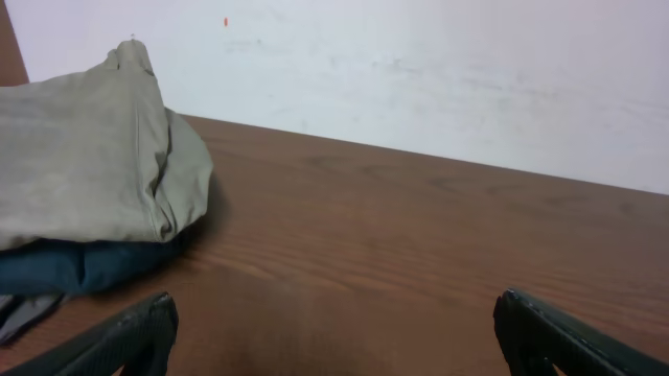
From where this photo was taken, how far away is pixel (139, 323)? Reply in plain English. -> It's 7.9 cm away.
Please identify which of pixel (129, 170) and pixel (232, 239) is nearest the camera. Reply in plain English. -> Looks like pixel (129, 170).
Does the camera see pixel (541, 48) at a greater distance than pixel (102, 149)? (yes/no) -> yes
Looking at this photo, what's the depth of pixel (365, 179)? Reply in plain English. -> Estimated at 51.1 cm.
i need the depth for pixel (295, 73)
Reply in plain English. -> That's 57.0 cm.
